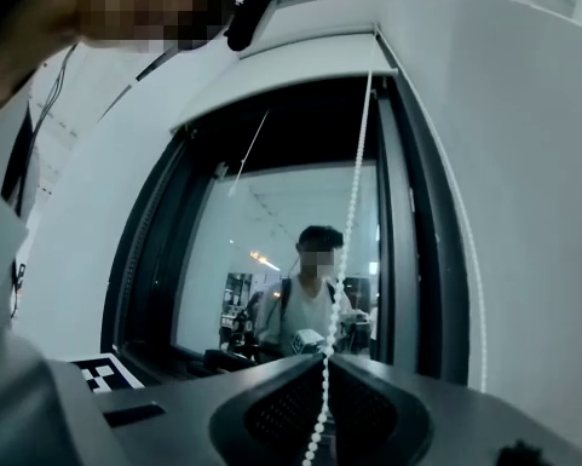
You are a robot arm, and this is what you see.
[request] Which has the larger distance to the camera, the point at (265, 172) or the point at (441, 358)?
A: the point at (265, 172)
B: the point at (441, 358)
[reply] A
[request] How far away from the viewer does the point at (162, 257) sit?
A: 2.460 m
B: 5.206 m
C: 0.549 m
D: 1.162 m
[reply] C
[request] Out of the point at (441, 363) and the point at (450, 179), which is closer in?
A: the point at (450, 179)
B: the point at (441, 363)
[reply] B
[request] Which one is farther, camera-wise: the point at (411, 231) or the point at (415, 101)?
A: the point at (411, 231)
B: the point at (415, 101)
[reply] B
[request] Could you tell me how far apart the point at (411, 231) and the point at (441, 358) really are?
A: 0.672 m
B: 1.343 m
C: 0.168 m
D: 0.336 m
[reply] C
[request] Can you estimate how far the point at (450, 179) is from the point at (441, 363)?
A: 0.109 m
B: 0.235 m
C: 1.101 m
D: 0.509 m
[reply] B
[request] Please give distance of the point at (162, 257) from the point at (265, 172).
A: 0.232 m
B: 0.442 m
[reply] B
